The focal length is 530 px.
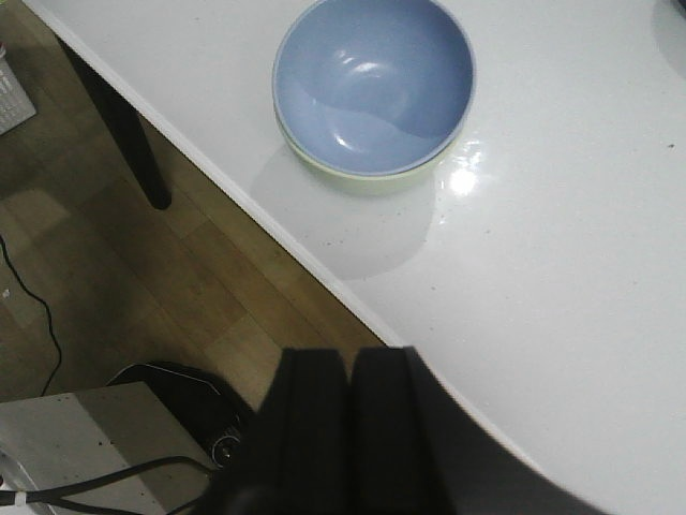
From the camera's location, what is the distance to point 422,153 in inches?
14.57

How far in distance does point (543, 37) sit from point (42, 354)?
1.070 meters

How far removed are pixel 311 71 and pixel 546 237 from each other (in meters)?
0.209

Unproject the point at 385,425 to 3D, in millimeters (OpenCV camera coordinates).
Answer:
(7, 29, 86)

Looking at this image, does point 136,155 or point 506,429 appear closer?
point 506,429

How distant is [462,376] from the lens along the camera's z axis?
34.2 cm

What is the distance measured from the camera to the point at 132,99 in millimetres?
445

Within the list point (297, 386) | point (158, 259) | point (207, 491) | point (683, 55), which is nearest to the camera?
point (207, 491)

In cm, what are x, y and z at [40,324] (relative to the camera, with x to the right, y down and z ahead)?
(-62.1, 16.5, 110.5)

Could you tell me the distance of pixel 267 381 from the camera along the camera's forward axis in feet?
3.446

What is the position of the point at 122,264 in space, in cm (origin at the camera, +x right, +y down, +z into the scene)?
(-47.5, 4.3, 116.2)

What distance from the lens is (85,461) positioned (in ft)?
1.950

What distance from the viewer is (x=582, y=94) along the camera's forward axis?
438 millimetres

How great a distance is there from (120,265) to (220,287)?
0.228 meters

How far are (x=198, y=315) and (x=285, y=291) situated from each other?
0.615ft

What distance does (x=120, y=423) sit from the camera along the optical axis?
71.5cm

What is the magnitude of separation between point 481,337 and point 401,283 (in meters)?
0.064

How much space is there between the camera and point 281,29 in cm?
47.3

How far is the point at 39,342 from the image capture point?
3.568ft

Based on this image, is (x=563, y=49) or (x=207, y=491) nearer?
(x=207, y=491)

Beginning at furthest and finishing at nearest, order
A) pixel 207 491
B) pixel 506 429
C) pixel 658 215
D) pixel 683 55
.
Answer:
pixel 683 55 → pixel 658 215 → pixel 506 429 → pixel 207 491

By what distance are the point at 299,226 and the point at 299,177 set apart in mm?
43

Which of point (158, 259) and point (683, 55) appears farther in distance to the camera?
point (158, 259)
